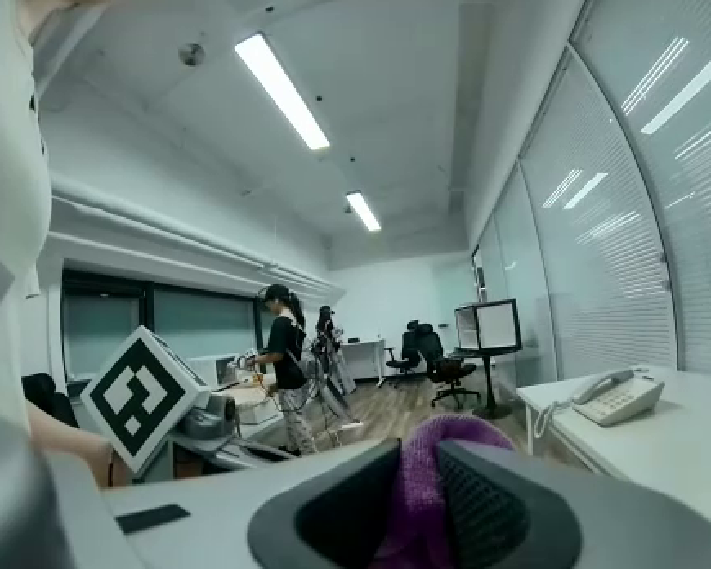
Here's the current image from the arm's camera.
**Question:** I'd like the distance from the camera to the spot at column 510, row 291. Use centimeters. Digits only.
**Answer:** 241.4

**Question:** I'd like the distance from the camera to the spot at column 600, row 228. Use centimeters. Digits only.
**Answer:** 84.9

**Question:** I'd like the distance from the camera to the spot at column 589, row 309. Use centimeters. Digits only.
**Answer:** 99.1

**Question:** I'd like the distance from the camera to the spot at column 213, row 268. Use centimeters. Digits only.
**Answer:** 275.6

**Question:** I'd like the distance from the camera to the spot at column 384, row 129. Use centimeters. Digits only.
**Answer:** 290.5

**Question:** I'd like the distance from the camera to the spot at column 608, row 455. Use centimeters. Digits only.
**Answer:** 22.2

